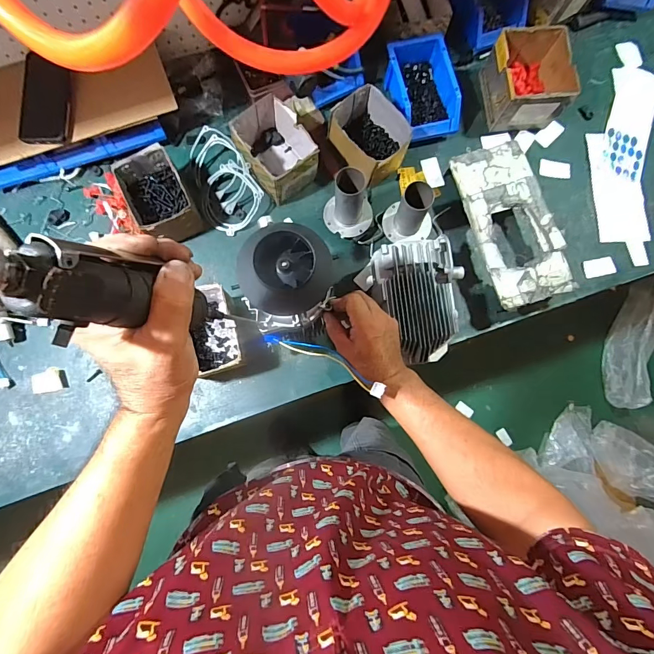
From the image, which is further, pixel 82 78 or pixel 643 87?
pixel 643 87

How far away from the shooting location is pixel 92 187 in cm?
74.4

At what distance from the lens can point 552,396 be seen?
1.465 m

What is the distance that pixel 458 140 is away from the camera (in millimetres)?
798

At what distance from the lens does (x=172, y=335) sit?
0.824ft

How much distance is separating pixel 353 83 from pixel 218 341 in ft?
1.920

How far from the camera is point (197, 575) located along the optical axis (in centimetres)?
26.6

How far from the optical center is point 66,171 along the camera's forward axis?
0.741m

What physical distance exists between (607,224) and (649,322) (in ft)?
2.876

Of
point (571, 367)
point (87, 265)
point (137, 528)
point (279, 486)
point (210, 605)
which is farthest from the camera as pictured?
point (571, 367)

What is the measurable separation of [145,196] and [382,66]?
0.563m

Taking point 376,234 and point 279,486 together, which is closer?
point 279,486

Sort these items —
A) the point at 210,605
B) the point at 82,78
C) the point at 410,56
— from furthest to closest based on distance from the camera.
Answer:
1. the point at 410,56
2. the point at 82,78
3. the point at 210,605

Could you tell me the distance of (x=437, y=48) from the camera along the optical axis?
29.51 inches

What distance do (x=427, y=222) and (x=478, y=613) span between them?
0.654 meters

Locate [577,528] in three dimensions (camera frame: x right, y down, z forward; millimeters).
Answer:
(211, 170, 321)

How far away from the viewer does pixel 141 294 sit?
24.0 centimetres

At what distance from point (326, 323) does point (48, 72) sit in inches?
26.27

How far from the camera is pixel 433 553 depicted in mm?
258

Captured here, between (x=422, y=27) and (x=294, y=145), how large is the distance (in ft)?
1.083

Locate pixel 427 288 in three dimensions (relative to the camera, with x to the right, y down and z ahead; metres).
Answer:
(0.169, -0.065, 0.639)

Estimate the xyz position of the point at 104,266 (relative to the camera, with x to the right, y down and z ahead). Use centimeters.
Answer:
(-12.6, -3.4, 21.5)

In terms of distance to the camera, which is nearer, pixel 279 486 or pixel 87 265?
pixel 87 265
